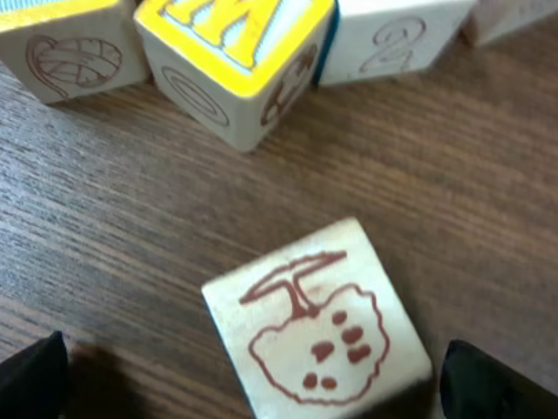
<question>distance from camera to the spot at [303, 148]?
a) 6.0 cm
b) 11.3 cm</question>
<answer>b</answer>
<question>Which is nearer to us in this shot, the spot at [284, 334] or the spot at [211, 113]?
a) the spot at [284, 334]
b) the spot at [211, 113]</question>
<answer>a</answer>
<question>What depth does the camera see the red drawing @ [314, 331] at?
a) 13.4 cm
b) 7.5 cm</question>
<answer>b</answer>
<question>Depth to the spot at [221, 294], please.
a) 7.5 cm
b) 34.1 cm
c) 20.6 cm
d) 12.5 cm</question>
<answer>a</answer>
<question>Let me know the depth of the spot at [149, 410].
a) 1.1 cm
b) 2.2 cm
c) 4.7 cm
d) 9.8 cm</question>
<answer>d</answer>
